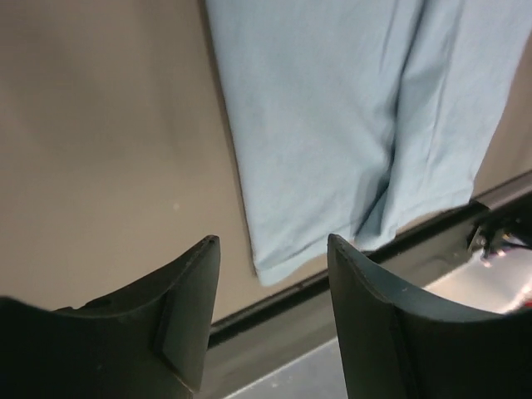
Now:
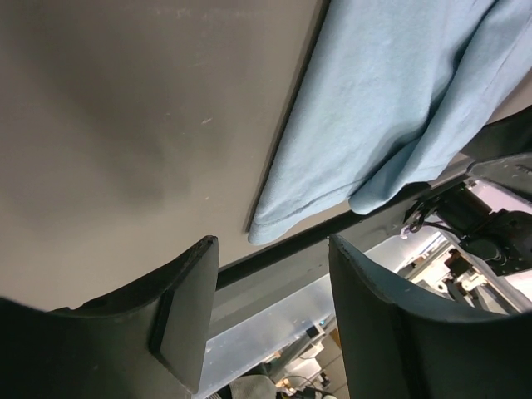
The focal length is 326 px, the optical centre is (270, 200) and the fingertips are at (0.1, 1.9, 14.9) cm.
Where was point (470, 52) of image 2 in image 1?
[401, 104]
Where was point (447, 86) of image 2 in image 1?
[396, 132]
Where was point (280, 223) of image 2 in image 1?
[279, 267]
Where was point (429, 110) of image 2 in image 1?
[389, 154]
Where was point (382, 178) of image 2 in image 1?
[375, 216]
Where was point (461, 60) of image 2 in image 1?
[398, 110]
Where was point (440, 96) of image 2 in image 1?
[395, 141]
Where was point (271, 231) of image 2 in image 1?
[273, 274]
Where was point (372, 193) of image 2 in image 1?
[371, 231]
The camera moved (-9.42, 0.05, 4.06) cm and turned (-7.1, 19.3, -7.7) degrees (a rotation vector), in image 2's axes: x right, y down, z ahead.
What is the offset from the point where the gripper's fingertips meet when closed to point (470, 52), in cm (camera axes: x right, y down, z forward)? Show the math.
Same point in image 1: (401, 104)
Lens distortion: small
With the camera's turn undone = (401, 104) rotated by (7.1, -19.3, 7.7) degrees = (301, 79)
Parallax in x = 301 - 470 = -169 px
Pixels from centre = 301 - 270 = 31 px
Depth = (focal length · move right - pixels from centre · move ahead) / parallax = (326 · (-9.42) - 31 · 4.06) / (-169) = (-3070.92 - 125.86) / (-169) = -3196.78 / (-169) = 18.9 cm
Right of the camera ≈ 11.8 cm
Down from the camera ≈ -8.7 cm
From the fingertips = (right, down, depth) - fingertips = (11.8, -8.7, 18.9) - (0.1, 1.9, 14.9) = (11.7, -10.6, 4.0) cm
Between the fingers? no
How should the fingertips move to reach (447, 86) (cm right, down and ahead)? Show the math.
Same point in image 1: (396, 132)
Lens distortion: small
With the camera's turn undone = (396, 132) rotated by (7.1, -19.3, 7.7) degrees = (293, 105)
Parallax in x = 293 - 447 = -154 px
Pixels from centre = 293 - 270 = 23 px
Depth = (focal length · move right - pixels from centre · move ahead) / parallax = (326 · (-9.42) - 23 · 4.06) / (-154) = (-3070.92 - 93.38) / (-154) = -3164.3 / (-154) = 20.5 cm
Right of the camera ≈ 11.3 cm
Down from the camera ≈ -7.3 cm
From the fingertips = (right, down, depth) - fingertips = (11.3, -7.3, 20.5) - (0.1, 1.9, 14.9) = (11.2, -9.2, 5.6) cm
Between the fingers? no
